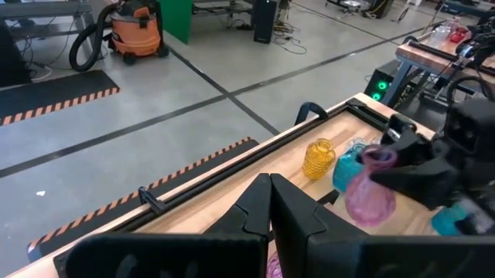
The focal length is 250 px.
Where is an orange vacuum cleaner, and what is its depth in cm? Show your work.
Pixel: (134, 38)
Edges: (73, 42), (160, 25)
Size in pixels = sqrt((160 - 73)^2 + (42 - 25)^2) = 89 px
Real size ≈ 88.2 cm
Depth = focal length * real size / size in pixels = 250 * 88.2 / 89 = 247.8 cm
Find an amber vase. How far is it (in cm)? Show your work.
Pixel: (320, 153)
Edges: (314, 179), (324, 139)
Size in pixels = sqrt((324 - 314)^2 + (179 - 139)^2) = 41 px
Real size ≈ 10.9 cm
Depth = focal length * real size / size in pixels = 250 * 10.9 / 41 = 66.5 cm
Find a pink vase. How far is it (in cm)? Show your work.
Pixel: (370, 198)
Edges: (369, 226), (372, 145)
Size in pixels = sqrt((372 - 369)^2 + (226 - 145)^2) = 81 px
Real size ≈ 10.5 cm
Depth = focal length * real size / size in pixels = 250 * 10.5 / 81 = 32.4 cm
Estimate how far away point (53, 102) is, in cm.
206.9
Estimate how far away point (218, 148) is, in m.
1.935
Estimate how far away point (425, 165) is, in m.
0.272
